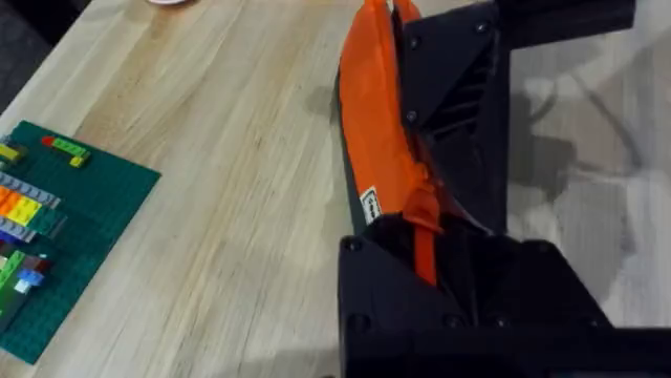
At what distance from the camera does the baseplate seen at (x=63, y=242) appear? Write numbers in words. Twelve inches.
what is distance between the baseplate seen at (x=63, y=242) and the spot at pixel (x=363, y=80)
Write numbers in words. Ten inches.
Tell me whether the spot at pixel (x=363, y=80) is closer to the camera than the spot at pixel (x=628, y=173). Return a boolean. True
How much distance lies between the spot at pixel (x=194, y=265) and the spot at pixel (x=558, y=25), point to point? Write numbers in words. Eleven inches.
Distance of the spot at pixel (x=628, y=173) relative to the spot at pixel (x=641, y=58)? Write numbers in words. Five inches.
